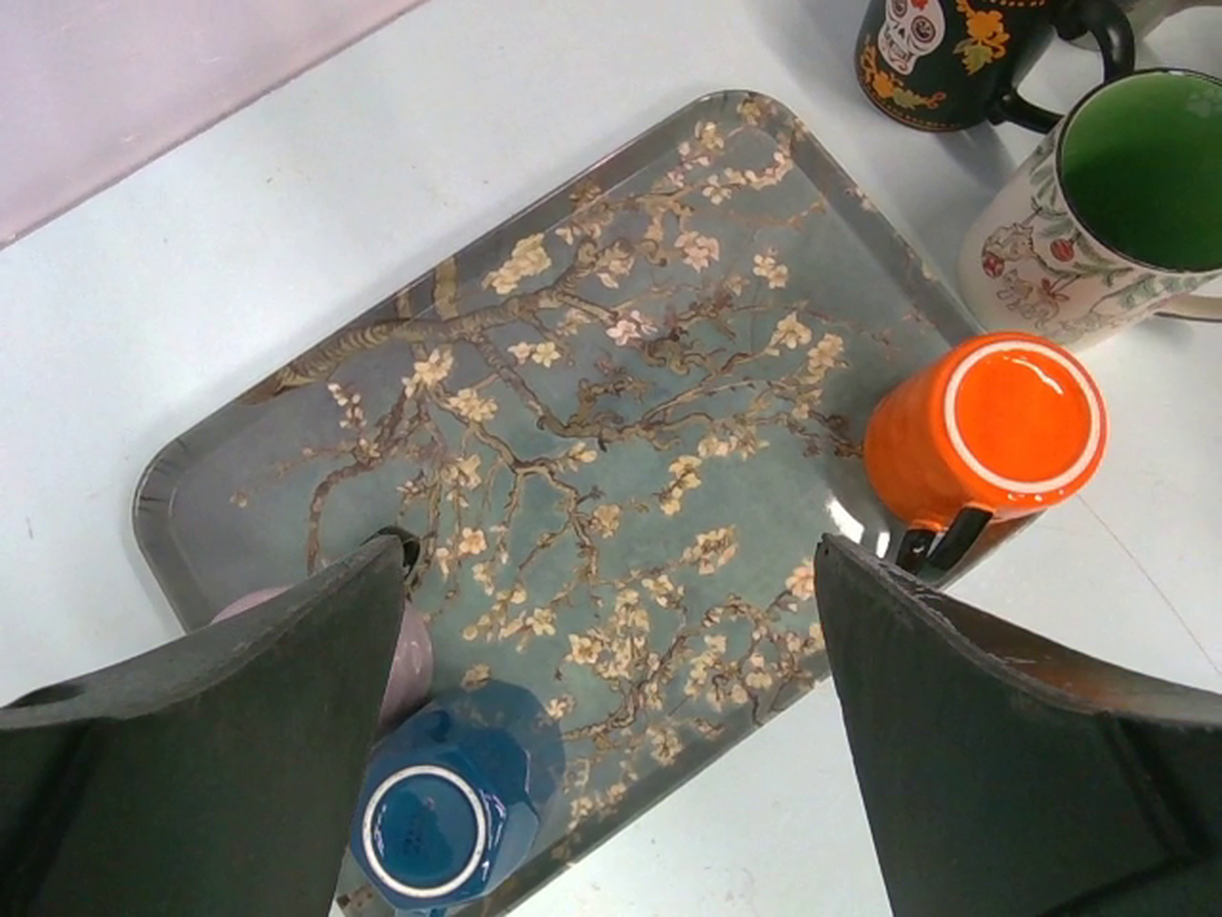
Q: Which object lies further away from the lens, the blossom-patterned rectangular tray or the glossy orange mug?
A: The blossom-patterned rectangular tray.
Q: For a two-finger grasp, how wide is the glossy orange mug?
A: 0.079 meters.
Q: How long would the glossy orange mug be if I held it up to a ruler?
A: 0.113 meters.
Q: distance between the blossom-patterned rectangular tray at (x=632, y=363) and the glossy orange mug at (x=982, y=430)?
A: 0.186 meters.
